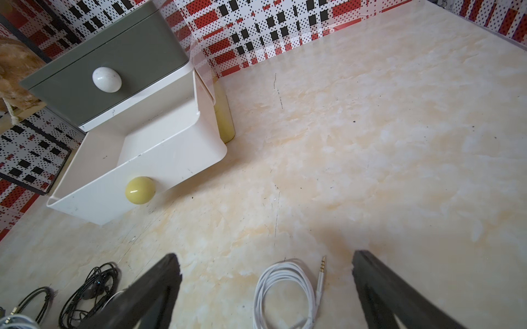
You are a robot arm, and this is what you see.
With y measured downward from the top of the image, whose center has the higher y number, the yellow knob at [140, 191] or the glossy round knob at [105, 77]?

The yellow knob

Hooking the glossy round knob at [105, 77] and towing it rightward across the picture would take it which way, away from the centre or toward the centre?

Toward the centre

